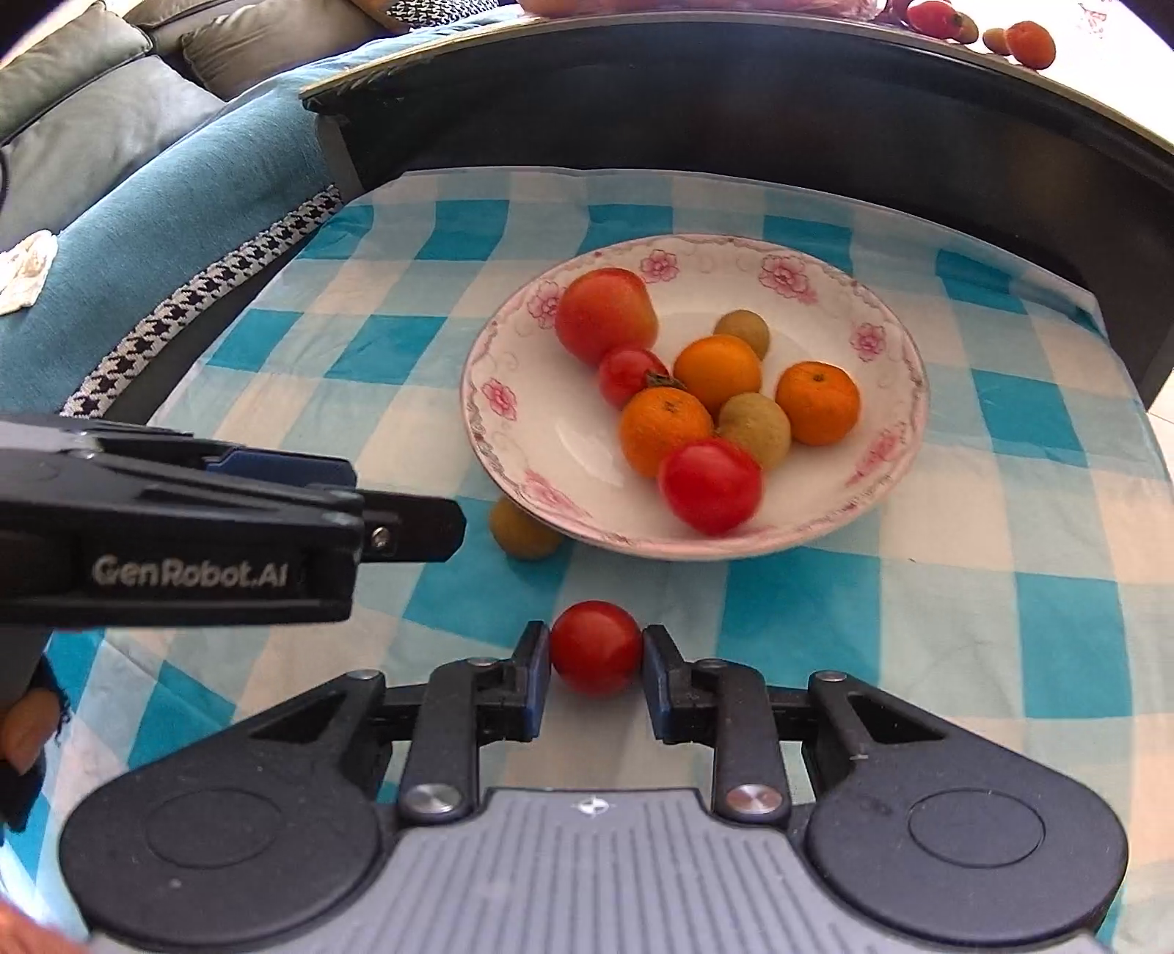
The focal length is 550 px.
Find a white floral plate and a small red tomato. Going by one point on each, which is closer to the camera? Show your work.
White floral plate: pixel (529, 448), depth ≈ 20.7 cm
Small red tomato: pixel (595, 646), depth ≈ 13.3 cm
Compare the depths: 13.3 < 20.7
Answer: small red tomato
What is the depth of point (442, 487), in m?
0.22
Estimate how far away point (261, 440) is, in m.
0.25
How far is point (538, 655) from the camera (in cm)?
11.8
